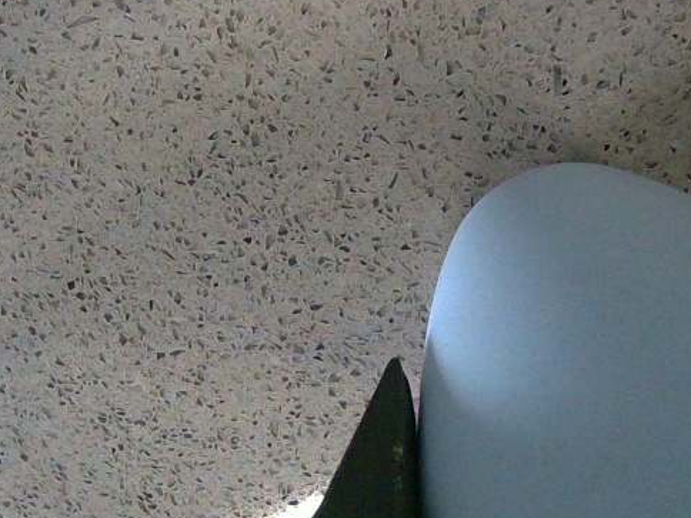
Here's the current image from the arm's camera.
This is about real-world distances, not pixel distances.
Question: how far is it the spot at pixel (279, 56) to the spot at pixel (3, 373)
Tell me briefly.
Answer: Close to 12.6cm.

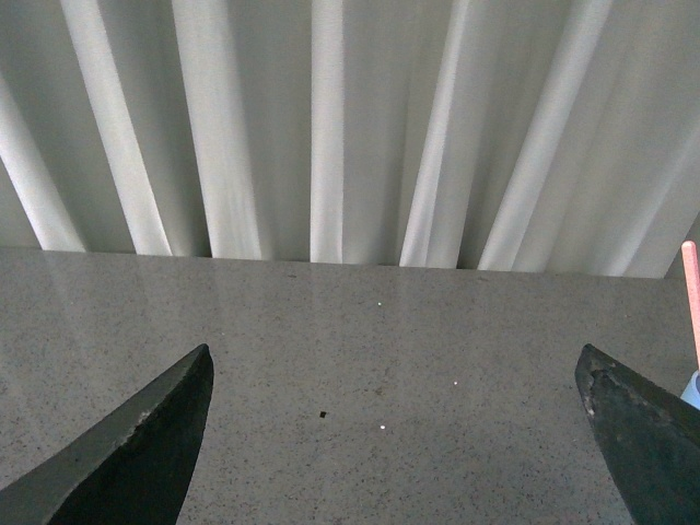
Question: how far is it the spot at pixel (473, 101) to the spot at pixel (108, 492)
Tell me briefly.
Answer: Close to 53.7cm.

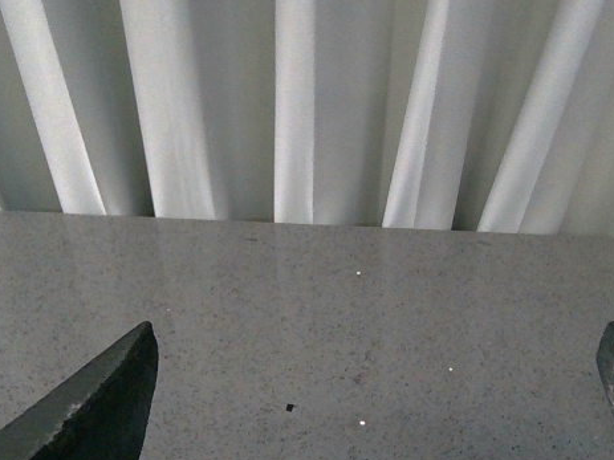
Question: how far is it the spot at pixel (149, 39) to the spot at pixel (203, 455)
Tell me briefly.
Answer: Close to 39.3cm.

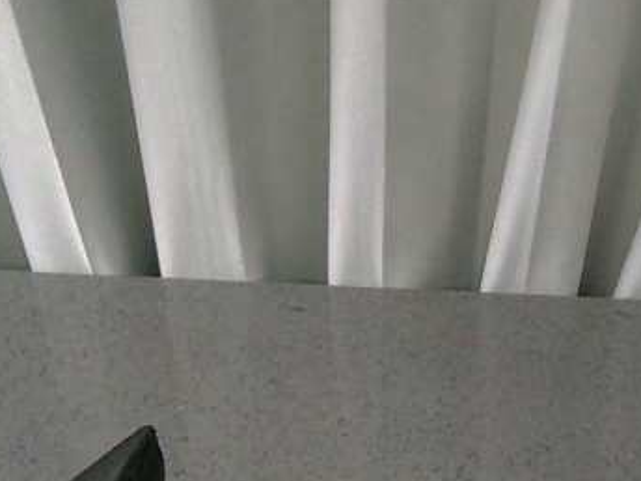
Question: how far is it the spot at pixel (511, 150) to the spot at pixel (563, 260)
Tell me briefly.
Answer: Close to 11.2cm.

